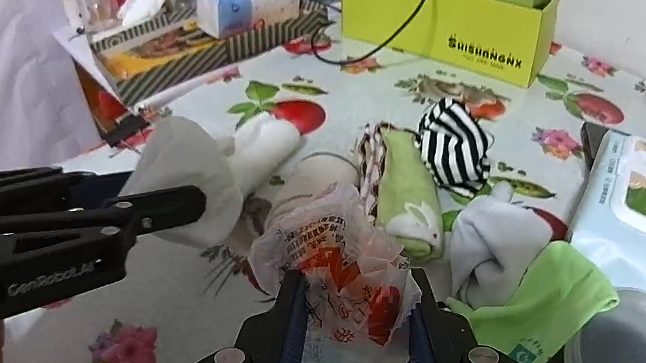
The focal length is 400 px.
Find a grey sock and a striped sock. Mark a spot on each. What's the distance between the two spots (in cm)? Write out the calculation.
Grey sock: at (495, 237), depth ≈ 19.3 cm
Striped sock: at (453, 147), depth ≈ 26.3 cm
Offset in the image plane ≈ 5.2 cm
Depth offset = 26.3 - 19.3 = 7.0 cm
Distance = √(offset in the image plane² + depth offset²) = √(5.2² + 7.0²) = 8.7 cm
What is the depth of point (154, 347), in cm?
20.0
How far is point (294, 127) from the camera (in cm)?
33.6
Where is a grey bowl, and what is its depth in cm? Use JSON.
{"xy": [634, 344], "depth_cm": 13.7}
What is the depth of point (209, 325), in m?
0.21
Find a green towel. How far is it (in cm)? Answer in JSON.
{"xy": [408, 192], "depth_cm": 25.5}
